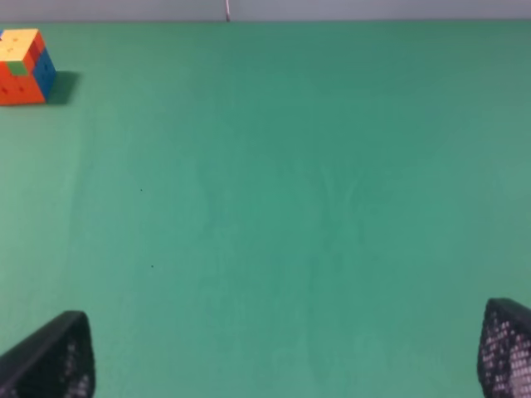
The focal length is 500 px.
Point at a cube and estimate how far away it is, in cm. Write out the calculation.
Position in the image: (26, 66)
Edge pixels: (27, 29), (27, 103)
Apparent size = 103 - 29 = 74 px
Actual size ≈ 7.7 cm
Distance from the camera = focal length · actual size / apparent size = 500 · 7.7 / 74 = 52.0 cm
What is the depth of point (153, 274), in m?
0.42
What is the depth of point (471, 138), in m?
0.52
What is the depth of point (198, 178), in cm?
49.0
